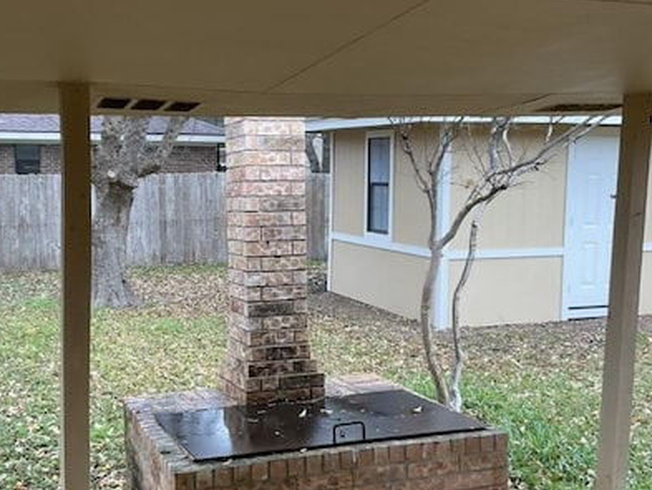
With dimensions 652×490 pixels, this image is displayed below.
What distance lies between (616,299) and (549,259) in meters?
6.22

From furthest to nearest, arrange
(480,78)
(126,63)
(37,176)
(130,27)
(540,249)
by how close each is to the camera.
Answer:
(37,176) > (540,249) > (480,78) > (126,63) > (130,27)

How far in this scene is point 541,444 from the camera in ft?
17.7

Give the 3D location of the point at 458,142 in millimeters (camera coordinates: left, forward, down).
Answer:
(-1458, 8926, -1133)

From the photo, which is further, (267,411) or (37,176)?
(37,176)

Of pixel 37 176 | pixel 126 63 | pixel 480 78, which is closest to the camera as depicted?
pixel 126 63

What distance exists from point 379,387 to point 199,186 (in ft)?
35.8

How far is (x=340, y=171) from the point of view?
11577 mm

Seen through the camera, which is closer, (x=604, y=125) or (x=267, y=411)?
(x=267, y=411)

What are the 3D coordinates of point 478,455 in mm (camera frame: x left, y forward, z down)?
(-658, 3435, 913)

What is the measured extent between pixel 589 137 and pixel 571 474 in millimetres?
5746

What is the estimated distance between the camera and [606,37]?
212 centimetres

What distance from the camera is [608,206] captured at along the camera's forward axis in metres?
9.89

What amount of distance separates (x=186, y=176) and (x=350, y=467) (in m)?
11.8

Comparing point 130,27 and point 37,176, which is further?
point 37,176

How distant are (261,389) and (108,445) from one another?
198 cm

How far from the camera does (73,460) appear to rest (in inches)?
106

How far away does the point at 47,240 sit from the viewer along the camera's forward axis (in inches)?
524

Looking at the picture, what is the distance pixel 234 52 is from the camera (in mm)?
2139

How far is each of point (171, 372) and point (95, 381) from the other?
2.16 feet

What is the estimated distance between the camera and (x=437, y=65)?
2.45 m

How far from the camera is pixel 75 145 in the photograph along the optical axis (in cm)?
262

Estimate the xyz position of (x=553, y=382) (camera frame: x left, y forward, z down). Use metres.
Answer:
(-1.97, 6.97, 1.20)
